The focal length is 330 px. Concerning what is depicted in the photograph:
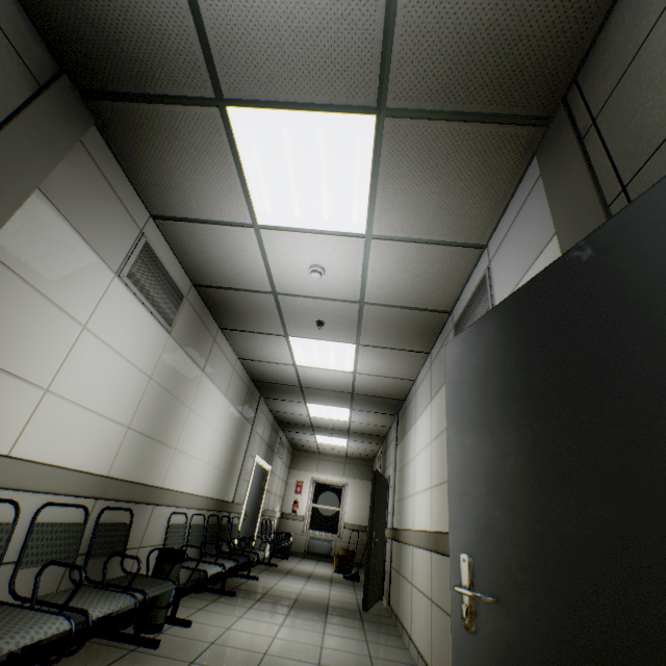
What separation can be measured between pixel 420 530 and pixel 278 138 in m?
4.07

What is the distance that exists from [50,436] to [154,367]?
1.15 meters

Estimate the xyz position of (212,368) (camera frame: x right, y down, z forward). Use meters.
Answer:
(-1.71, 0.51, 4.75)

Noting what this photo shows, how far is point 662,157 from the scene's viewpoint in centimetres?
115

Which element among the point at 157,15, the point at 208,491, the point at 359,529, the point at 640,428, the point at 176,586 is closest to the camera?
the point at 640,428

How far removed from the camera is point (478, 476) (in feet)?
4.33

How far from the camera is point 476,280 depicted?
9.80 feet

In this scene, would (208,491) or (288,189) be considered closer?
(288,189)

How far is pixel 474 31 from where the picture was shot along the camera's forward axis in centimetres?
164

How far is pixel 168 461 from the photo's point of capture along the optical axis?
151 inches

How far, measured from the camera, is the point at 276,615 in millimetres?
4234

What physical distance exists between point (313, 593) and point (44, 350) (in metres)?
5.98

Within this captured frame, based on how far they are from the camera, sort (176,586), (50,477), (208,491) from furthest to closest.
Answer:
1. (208,491)
2. (176,586)
3. (50,477)

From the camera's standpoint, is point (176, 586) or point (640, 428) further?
point (176, 586)

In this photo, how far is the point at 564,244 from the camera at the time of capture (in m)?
1.64

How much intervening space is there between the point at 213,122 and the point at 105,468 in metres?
2.89

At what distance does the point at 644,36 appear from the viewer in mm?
1301

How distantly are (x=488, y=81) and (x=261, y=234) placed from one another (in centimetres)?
200

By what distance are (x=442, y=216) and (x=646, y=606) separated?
241 centimetres

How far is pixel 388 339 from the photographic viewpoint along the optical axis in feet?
14.4

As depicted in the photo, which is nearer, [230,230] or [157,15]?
[157,15]

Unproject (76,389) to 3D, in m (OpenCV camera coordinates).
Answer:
(-1.90, 0.42, 2.46)

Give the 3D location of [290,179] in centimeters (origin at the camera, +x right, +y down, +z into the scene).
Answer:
(-32, -115, 250)
